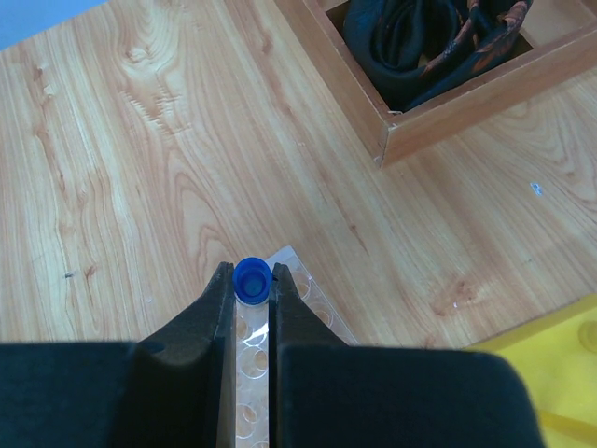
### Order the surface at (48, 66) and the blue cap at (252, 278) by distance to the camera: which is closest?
blue cap at (252, 278)

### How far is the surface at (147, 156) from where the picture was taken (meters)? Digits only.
0.271

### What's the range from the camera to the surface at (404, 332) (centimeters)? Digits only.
22.2

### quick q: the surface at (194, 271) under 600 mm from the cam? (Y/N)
Y

